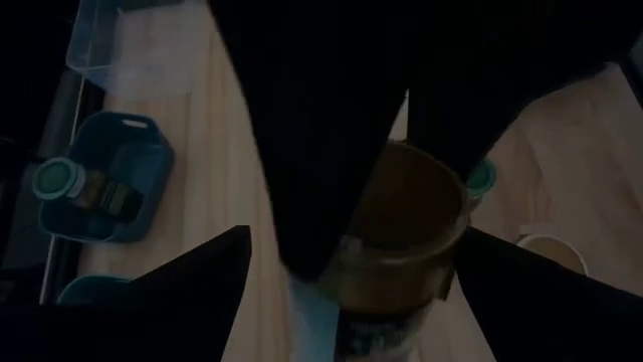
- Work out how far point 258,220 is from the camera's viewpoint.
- Somewhere near 39.4 cm.
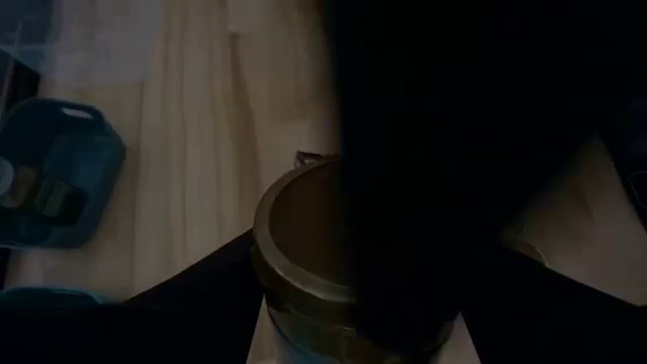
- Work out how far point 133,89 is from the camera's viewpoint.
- Somewhere near 42.3 cm.
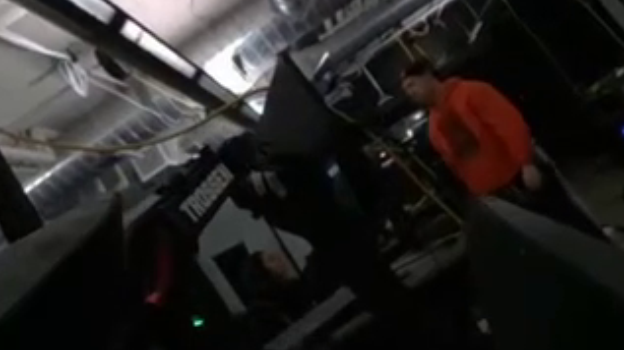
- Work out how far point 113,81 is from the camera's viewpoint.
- Somewhere near 410.1 cm.
